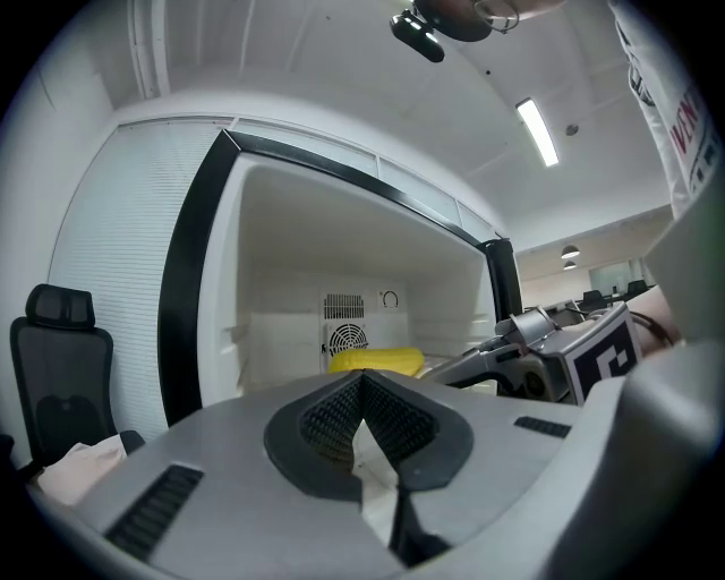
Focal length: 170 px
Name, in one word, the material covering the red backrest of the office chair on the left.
Black
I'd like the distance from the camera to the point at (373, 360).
17.0 cm
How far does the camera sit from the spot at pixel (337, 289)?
32.4 cm
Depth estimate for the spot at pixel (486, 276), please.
26.5 cm
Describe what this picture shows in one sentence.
A wide-angle view over a grey gripper shows the open white interior of a fridge-like box with a yellow object inside, a second gripper device with a black-and-white marker on the right, and an office chair on the left.
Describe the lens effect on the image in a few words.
Strong fisheye distortion with dark corners
